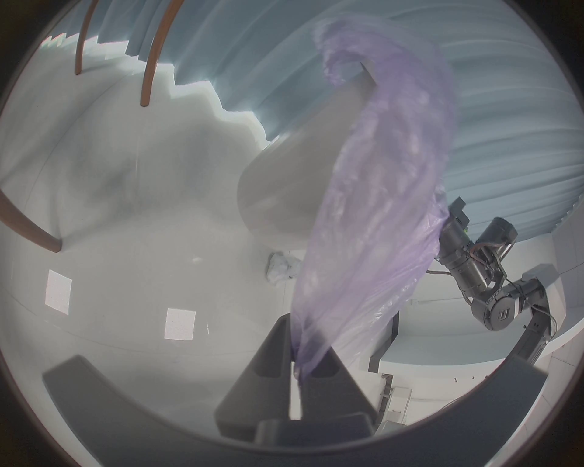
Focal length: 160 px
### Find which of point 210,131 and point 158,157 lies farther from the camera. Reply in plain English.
Point 210,131.

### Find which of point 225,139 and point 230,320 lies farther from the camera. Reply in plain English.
Point 225,139.

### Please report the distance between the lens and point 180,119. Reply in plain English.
Roughly 35 centimeters from the viewpoint.

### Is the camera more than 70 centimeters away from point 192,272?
no

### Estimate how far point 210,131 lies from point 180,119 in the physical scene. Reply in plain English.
Somewhere around 10 centimeters.

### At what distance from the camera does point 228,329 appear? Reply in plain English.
Roughly 37 centimeters.

